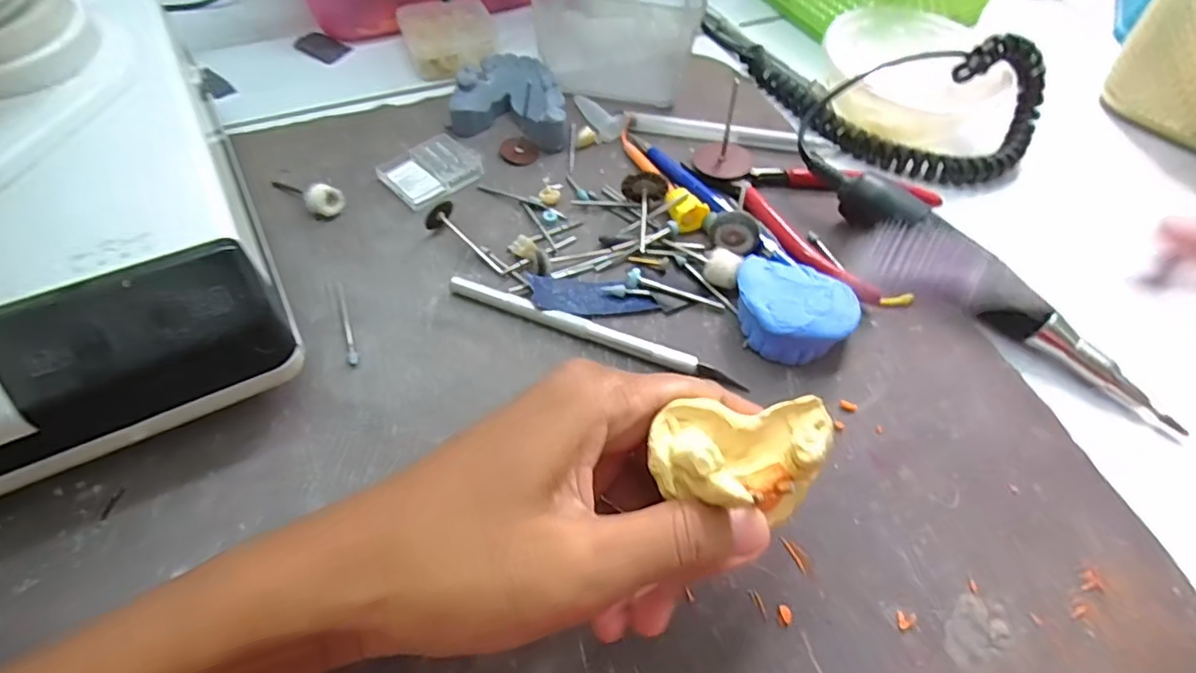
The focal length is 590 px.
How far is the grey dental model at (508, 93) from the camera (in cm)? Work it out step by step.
Opposite edges: (448, 105), (565, 105)
Physical span ~ 6.6 cm
Span in pixels = 565 - 448 = 117 px
Depth = focal length * physical span / span in pixels = 590 * 6.6 / 117 = 33.3 cm
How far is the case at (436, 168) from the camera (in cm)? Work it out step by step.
Opposite edges: (393, 192), (474, 150)
Physical span ~ 4.8 cm
Span in pixels = sqrt((474 - 393)**2 + (192 - 150)**2) = 91 px
Depth = focal length * physical span / span in pixels = 590 * 4.8 / 91 = 31.1 cm
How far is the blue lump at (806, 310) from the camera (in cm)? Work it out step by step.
Opposite edges: (738, 310), (861, 310)
Physical span ~ 5.5 cm
Span in pixels = 861 - 738 = 123 px
Depth = focal length * physical span / span in pixels = 590 * 5.5 / 123 = 26.4 cm
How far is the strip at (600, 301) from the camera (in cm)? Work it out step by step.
Opposite edges: (530, 298), (660, 308)
Physical span ~ 6.0 cm
Span in pixels = sqrt((660 - 530)**2 + (308 - 298)**2) = 130 px
Depth = focal length * physical span / span in pixels = 590 * 6.0 / 130 = 27.2 cm
